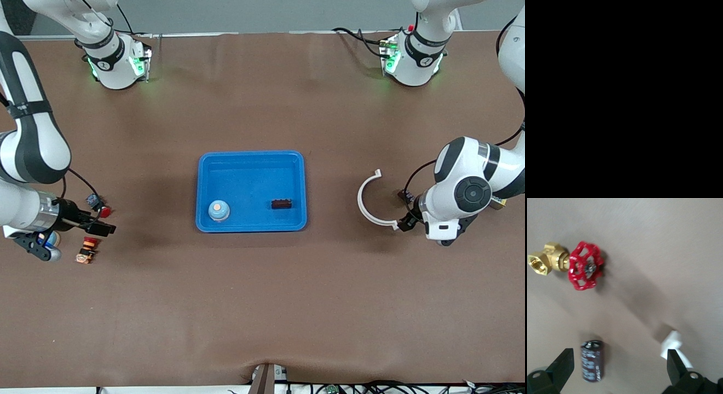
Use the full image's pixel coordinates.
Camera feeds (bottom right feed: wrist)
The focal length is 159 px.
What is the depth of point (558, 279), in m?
0.21
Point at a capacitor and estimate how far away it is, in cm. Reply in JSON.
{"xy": [592, 366], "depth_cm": 19.7}
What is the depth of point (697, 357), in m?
0.19
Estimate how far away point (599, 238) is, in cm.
18.2
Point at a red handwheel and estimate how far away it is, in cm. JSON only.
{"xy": [576, 265], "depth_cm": 14.9}
